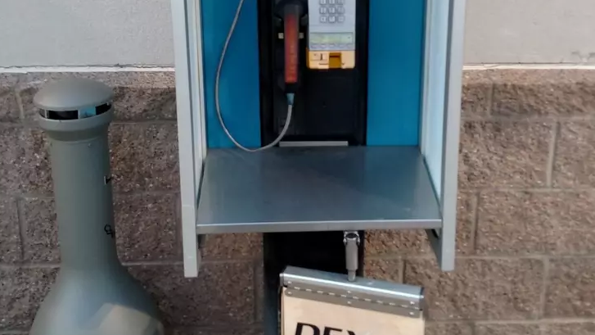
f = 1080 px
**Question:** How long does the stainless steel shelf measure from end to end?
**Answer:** 1.7 ft

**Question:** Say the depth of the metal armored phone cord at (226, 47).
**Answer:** 8.1 ft

